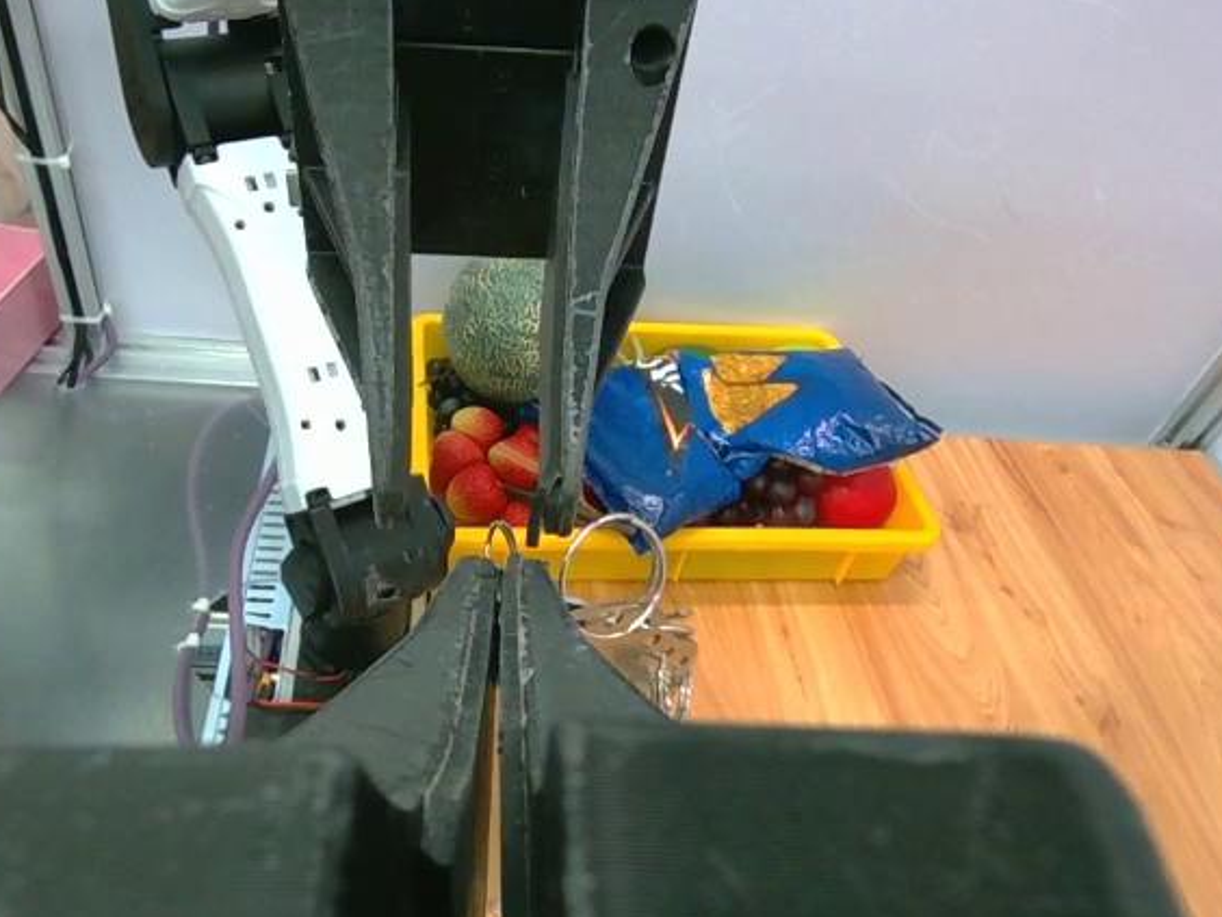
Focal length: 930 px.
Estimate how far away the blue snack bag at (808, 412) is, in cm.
62.3
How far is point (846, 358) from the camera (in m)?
0.69
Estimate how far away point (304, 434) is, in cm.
48.5
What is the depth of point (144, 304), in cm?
77.8
